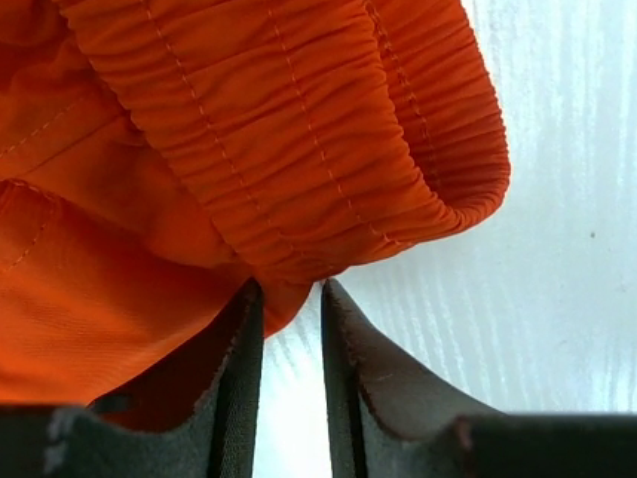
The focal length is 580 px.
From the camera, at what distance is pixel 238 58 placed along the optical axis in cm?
11.7

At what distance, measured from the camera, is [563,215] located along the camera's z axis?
6.41 inches

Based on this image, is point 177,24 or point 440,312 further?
point 440,312

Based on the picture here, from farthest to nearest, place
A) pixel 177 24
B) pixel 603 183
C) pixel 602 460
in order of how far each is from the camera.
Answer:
pixel 603 183 → pixel 177 24 → pixel 602 460

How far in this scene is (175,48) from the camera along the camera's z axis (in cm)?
11.6

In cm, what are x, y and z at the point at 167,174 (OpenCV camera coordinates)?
(-3.6, -1.6, 13.6)

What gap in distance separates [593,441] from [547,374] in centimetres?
16.6

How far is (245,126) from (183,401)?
67 millimetres

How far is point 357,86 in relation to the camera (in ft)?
0.39

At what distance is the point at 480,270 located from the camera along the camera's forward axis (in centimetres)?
16.9

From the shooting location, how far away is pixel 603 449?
35mm

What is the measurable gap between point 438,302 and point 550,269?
0.03 m

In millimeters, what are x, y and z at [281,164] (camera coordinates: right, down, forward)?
(-8, -16, 124)

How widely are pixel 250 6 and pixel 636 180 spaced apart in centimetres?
11.3

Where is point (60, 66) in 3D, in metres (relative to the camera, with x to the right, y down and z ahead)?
(-0.056, -0.037, 0.123)

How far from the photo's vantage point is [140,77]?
0.12 metres

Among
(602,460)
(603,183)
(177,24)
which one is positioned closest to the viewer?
(602,460)

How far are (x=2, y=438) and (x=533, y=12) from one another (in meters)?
0.14

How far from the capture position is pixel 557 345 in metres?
0.18

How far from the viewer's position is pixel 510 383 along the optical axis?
18.8cm

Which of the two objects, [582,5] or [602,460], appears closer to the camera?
[602,460]

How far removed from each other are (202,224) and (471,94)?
0.07 meters
